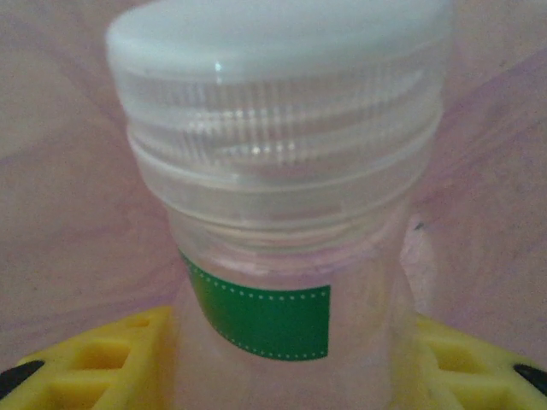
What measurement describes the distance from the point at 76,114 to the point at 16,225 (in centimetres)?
5.1

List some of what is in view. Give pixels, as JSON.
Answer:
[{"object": "green-label bottle", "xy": [282, 213]}]

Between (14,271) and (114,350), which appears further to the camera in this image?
(14,271)

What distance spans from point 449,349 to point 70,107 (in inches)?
5.46

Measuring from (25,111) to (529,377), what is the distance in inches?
6.04

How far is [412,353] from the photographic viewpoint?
0.07 meters

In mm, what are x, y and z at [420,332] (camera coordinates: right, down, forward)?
(33, 28, 74)

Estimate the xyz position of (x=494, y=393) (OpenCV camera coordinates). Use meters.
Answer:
(0.039, 0.033, 0.058)

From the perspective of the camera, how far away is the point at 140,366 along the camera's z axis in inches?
2.45

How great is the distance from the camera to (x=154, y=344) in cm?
7.1

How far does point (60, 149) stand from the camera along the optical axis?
0.13 meters

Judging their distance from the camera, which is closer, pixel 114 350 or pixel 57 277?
pixel 114 350

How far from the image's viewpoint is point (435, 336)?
0.07m

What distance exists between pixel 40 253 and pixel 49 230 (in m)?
0.01

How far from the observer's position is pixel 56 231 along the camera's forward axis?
0.14 meters

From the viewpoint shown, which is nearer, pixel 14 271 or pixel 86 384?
pixel 86 384

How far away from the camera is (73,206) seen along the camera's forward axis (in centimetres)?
14.2

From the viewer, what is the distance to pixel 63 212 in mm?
140
